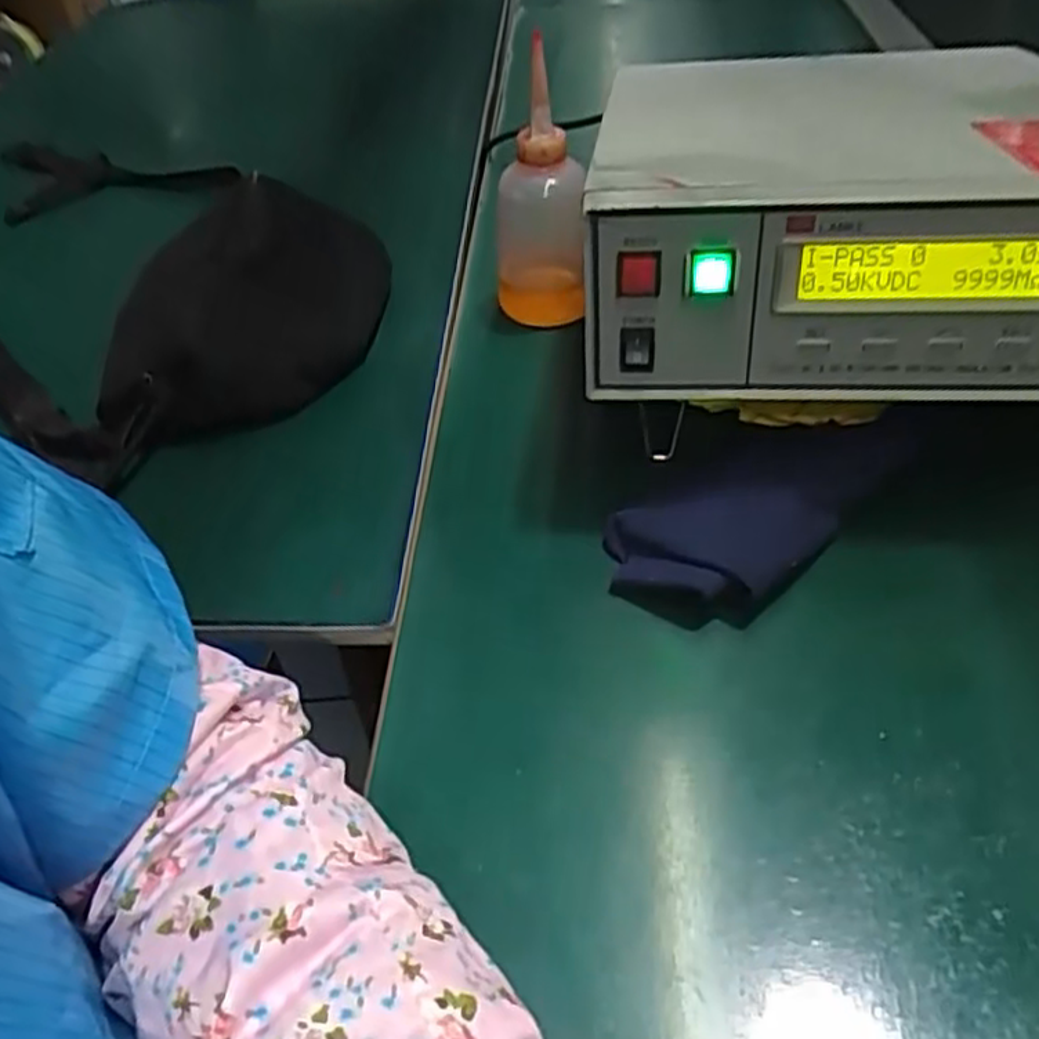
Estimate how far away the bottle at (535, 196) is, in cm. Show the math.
Endpoints: (539, 29), (539, 327)
True size ≈ 18.9 cm
Apparent size = 327 - 29 = 298 px
Focal length ≈ 880 px
Depth = focal length * true size / apparent size = 880 * 18.9 / 298 = 55.8 cm
